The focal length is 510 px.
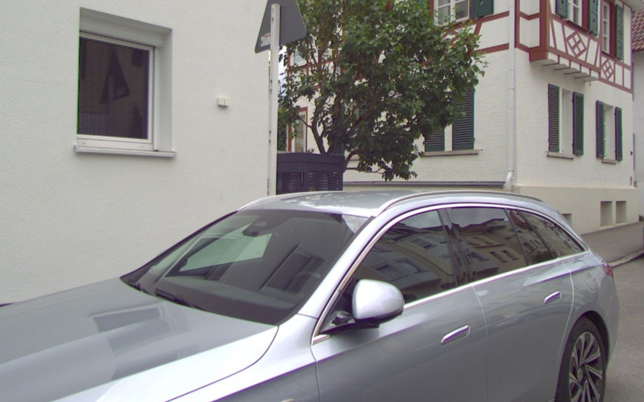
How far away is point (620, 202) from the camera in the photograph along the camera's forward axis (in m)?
16.4

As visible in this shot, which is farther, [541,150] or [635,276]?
[541,150]

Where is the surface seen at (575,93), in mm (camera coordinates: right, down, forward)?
(6563, -2708, 13671)

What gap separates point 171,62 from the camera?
5.35 meters

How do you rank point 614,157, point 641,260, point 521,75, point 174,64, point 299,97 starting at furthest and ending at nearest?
point 614,157 > point 521,75 > point 641,260 > point 299,97 > point 174,64

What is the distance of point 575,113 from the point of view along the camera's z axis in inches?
539

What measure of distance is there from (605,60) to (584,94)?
2181mm

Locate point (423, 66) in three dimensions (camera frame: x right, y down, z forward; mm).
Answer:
(1542, -2004, 7903)

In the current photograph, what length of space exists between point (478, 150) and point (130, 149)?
9.18m

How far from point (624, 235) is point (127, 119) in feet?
40.5

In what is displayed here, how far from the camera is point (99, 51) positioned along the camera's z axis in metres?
7.20

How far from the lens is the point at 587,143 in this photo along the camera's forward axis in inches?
557

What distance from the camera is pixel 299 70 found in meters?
7.57

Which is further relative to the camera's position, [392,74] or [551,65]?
[551,65]

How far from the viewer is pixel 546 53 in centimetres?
1170

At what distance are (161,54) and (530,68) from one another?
9.34 meters

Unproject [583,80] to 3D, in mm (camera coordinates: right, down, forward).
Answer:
(6891, -3095, 13973)

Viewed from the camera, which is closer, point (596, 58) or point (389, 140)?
point (389, 140)

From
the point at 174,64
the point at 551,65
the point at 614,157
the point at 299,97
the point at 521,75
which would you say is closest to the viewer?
the point at 174,64

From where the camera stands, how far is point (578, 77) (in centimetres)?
1379

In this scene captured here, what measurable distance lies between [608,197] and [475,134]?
5352mm

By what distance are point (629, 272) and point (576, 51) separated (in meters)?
5.90

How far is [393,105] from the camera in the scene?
7.43 m
